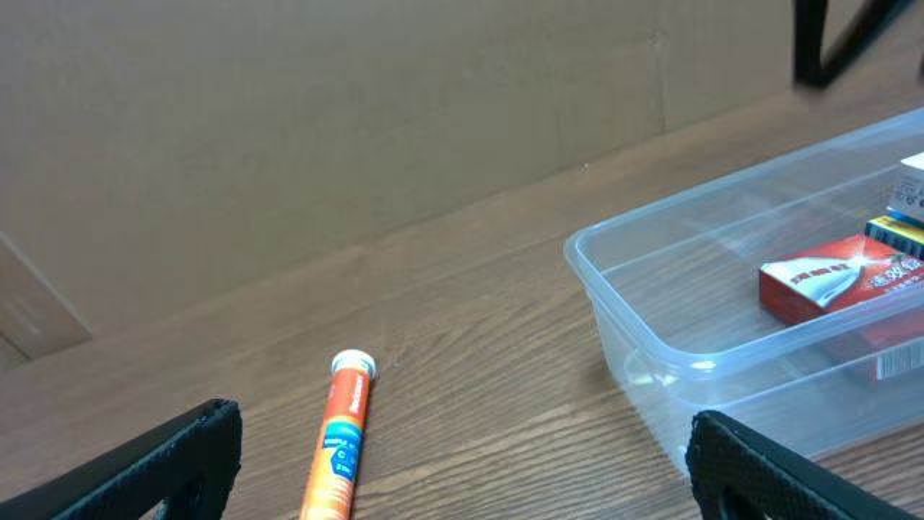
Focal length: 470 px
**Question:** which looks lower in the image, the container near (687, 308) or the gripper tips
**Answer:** In the image, the gripper tips appear lower than the container near (687, 308).

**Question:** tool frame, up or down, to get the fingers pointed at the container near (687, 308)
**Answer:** Go down.

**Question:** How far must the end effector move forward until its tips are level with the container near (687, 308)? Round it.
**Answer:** I'd say 22 cm.

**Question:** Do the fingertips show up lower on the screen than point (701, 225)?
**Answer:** Yes.

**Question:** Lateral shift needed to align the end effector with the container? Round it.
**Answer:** Looks like 16 cm to the right.

